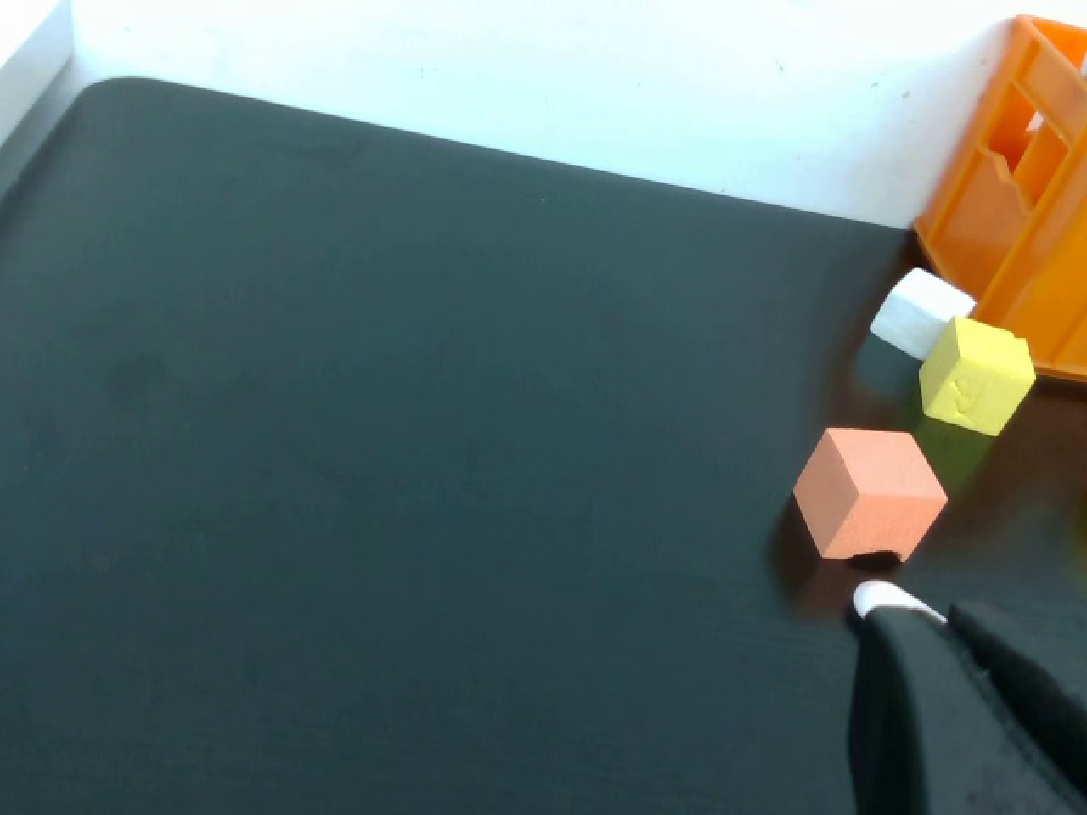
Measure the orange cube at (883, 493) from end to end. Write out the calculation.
Actual size: about 5.7 cm
Endpoints: (794, 492), (945, 495)
Size in the image = sqrt((945 - 794)^2 + (495 - 492)^2) = 151 px
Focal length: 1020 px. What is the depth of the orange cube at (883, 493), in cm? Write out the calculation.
Distance = focal length * actual size / size in the image = 1020 * 5.7 / 151 = 38.5 cm
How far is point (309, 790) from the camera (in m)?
0.285
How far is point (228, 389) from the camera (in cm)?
39.7
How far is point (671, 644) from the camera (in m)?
0.349
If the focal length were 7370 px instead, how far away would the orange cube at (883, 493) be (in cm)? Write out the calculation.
Distance = focal length * actual size / size in the image = 7370 * 5.7 / 151 = 278.2 cm
